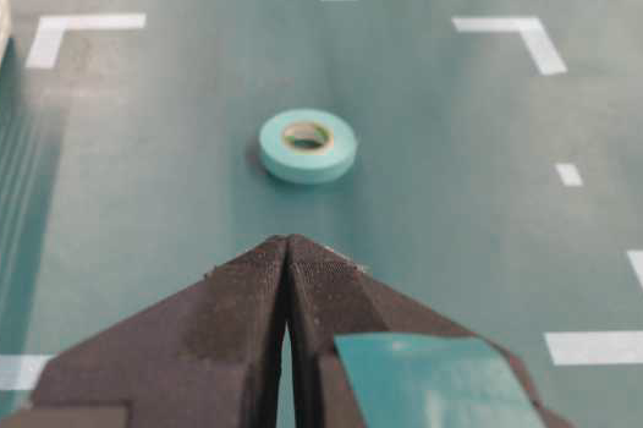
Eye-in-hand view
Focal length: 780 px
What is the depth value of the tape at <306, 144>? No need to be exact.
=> 44 cm.
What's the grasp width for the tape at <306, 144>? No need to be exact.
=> 5 cm.
